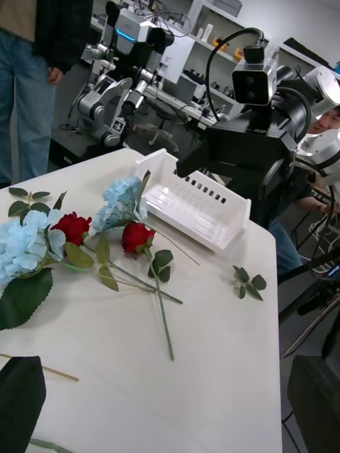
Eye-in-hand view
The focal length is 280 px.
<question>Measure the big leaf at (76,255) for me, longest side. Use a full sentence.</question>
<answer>A ruler laid along the big leaf at (76,255) would read about 6.3 centimetres.</answer>
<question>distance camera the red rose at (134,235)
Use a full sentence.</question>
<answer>Seen from the camera, the red rose at (134,235) lies at a depth of 61.4 centimetres.</answer>
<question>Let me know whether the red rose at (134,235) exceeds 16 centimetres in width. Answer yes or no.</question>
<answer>No</answer>
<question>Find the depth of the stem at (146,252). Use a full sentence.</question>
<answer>The stem at (146,252) sits 62.6 centimetres from the camera.</answer>
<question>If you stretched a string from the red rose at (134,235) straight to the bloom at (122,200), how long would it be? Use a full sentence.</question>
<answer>The Euclidean distance from the red rose at (134,235) to the bloom at (122,200) measures 8.4 centimetres.</answer>
